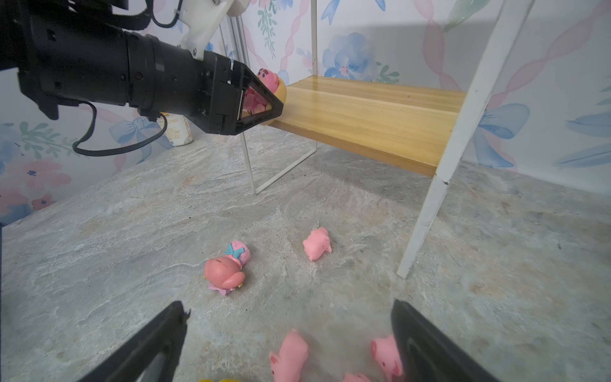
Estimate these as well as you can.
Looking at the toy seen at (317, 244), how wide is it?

About 3.8 cm, judging by the image.

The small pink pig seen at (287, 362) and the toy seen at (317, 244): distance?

I get 13.2 cm.

